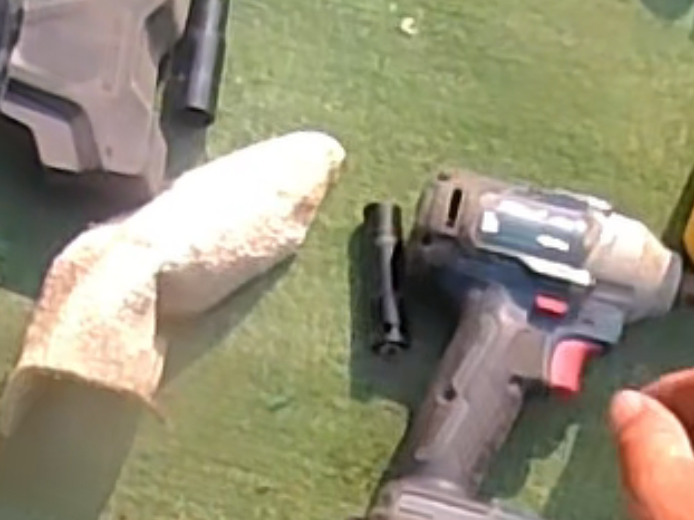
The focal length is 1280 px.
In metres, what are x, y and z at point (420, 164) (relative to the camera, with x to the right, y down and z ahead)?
(0.039, -0.051, 0.699)

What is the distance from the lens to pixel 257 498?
633 millimetres

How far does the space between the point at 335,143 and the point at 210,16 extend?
105 mm

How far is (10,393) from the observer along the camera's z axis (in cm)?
63.4

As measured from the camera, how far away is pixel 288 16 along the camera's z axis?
2.377 feet

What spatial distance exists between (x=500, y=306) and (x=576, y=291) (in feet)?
0.117

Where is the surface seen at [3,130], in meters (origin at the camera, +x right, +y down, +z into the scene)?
(-0.176, -0.067, 0.648)

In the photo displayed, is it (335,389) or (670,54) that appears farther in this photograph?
(670,54)

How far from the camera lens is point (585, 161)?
70.7cm

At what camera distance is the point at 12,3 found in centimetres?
47.9

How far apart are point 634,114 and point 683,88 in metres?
0.033

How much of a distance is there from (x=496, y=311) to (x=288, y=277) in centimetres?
11.5

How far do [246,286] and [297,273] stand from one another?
3.1 cm

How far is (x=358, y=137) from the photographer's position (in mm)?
702

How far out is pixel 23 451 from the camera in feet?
2.074

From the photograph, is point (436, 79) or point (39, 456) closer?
point (39, 456)

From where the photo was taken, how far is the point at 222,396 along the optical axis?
646mm

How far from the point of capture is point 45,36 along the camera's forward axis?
2.188ft

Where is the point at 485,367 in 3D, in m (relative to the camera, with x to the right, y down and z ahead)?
(0.065, 0.051, 0.612)

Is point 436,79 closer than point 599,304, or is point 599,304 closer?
point 599,304

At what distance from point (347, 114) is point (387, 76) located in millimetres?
31
